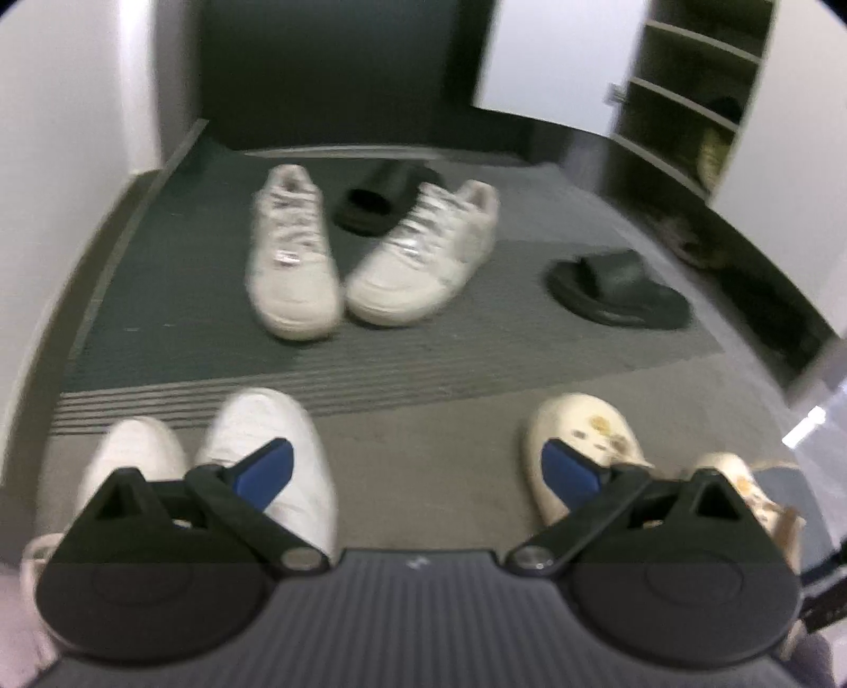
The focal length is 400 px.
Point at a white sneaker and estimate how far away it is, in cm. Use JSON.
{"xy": [424, 261], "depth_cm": 45.3}
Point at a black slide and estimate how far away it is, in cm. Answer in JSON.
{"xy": [604, 287], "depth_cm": 51.3}
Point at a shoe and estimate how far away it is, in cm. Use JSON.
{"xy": [292, 275], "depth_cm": 40.7}
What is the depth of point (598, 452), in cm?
28.5
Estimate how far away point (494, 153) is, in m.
0.99
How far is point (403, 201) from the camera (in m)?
0.61
